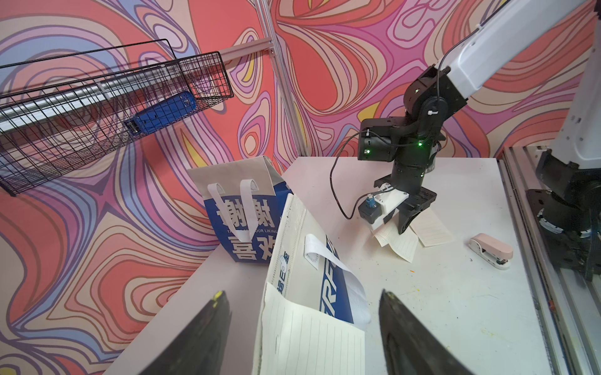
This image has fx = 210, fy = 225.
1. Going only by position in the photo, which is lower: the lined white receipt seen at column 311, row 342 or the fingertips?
The lined white receipt seen at column 311, row 342
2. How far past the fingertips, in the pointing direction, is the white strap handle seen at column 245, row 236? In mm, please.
Approx. 322 mm
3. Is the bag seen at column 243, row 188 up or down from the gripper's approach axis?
Down
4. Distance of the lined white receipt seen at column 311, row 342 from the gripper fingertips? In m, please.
Approx. 0.122 m
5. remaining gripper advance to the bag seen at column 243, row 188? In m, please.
Approx. 0.302 m
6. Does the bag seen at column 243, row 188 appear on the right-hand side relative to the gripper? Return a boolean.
False
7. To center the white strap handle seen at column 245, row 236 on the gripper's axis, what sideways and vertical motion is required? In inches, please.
Left: 5.1 in, down: 9.2 in
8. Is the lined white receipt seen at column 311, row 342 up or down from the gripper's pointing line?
Down
